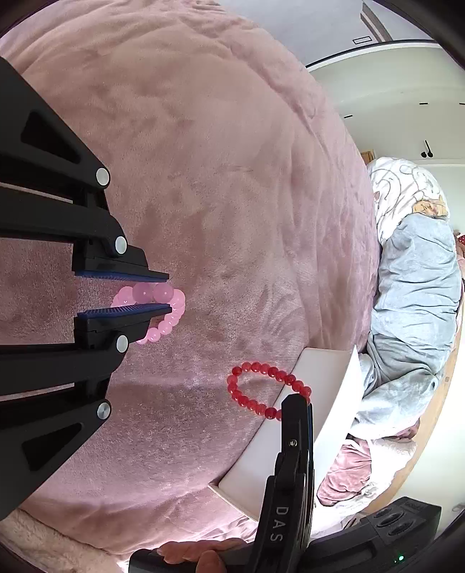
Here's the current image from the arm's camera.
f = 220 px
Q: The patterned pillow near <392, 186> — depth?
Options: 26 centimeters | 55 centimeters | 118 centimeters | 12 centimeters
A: 55 centimeters
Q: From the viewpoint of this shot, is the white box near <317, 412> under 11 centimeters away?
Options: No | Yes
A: No
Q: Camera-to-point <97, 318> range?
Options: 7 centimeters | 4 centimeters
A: 7 centimeters
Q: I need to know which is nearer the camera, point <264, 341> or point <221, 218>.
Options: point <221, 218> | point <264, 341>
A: point <221, 218>
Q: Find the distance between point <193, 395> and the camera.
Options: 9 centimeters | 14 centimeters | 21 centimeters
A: 21 centimeters
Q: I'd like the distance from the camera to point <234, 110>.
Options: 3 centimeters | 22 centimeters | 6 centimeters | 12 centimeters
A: 22 centimeters
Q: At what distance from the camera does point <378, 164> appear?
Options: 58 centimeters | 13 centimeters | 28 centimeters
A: 58 centimeters
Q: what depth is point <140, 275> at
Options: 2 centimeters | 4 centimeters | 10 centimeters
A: 10 centimeters
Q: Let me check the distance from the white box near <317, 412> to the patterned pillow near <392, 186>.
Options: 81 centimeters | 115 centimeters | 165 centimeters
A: 81 centimeters
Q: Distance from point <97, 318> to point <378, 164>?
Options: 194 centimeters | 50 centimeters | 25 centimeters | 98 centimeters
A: 98 centimeters
